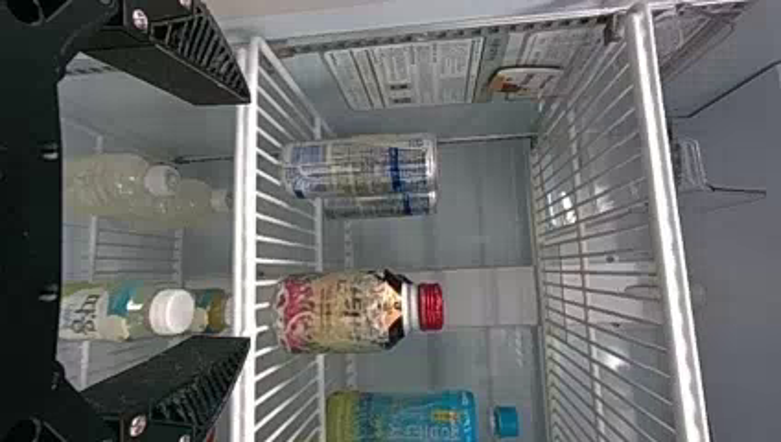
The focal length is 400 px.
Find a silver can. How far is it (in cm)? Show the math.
Location: (367, 164)
Opposite edges: (282, 170), (434, 162)
Size in pixels = √((434 − 282)² + (170 − 162)²) = 152 px
Physical size ≈ 13.0 cm
Depth = focal length × physical size / size in pixels = 400 × 13.0 / 152 = 34.2 cm
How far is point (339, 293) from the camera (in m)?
0.304
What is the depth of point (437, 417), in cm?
39.9
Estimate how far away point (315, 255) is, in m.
0.444
